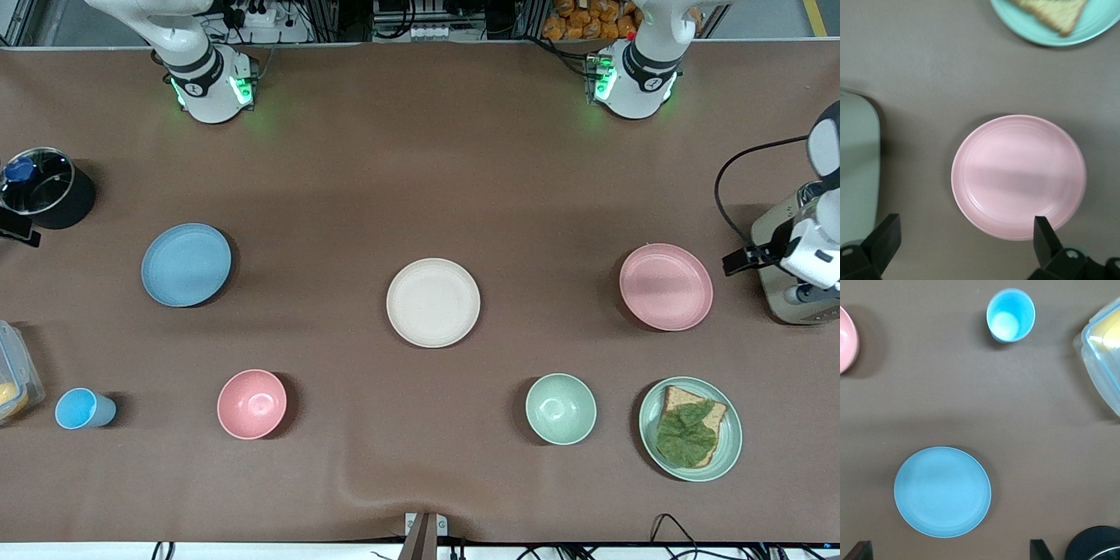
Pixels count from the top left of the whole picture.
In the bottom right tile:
[request] How long is a straight line from the fingertips to the blue plate @ (x=943, y=492) in cm?
[reply] 40.8 centimetres
